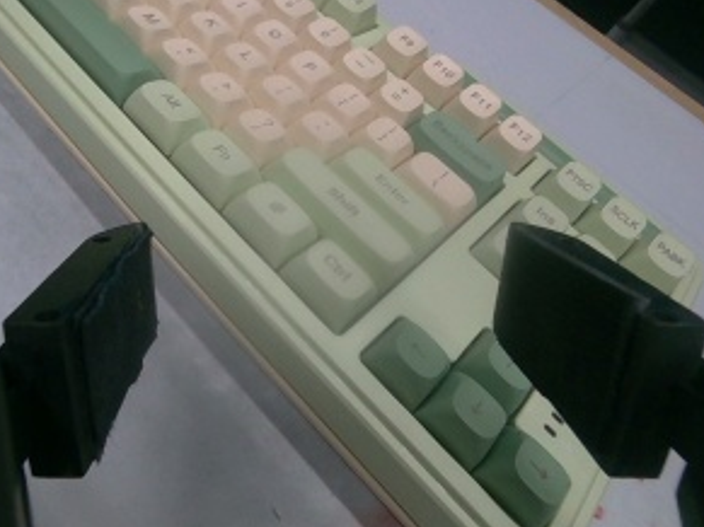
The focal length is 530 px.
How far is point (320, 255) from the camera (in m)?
0.139
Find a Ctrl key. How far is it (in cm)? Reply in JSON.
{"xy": [322, 274], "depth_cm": 13.6}
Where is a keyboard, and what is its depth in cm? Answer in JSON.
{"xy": [330, 168], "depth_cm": 16.5}
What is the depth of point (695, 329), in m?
0.068
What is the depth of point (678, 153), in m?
0.318
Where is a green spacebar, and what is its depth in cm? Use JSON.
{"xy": [95, 42], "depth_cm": 16.2}
